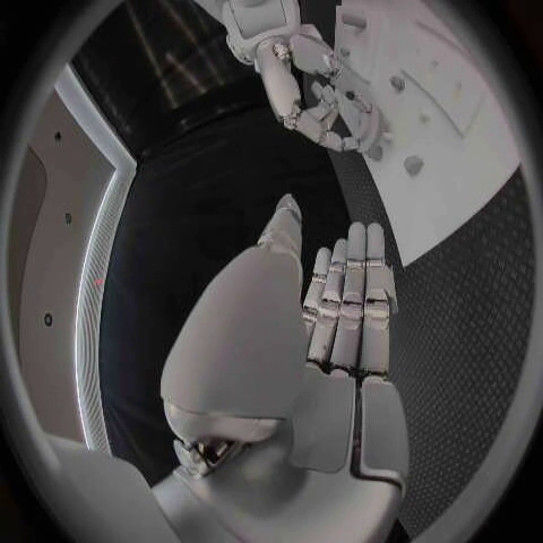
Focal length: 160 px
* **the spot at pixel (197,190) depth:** 92.8 centimetres
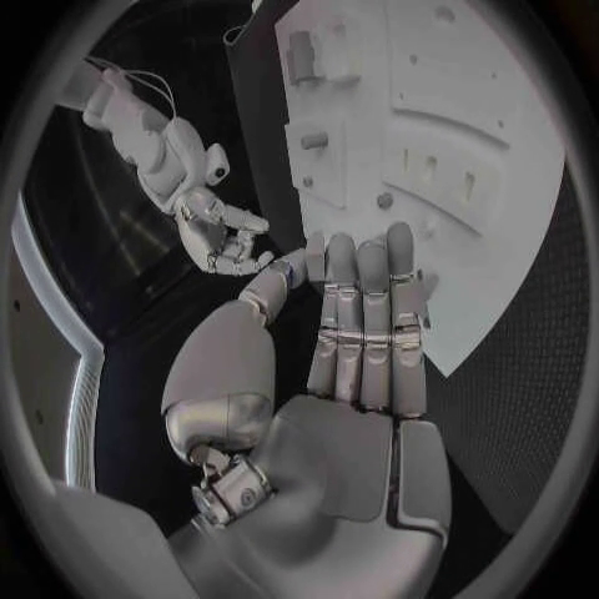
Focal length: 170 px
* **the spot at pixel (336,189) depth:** 23.9 centimetres
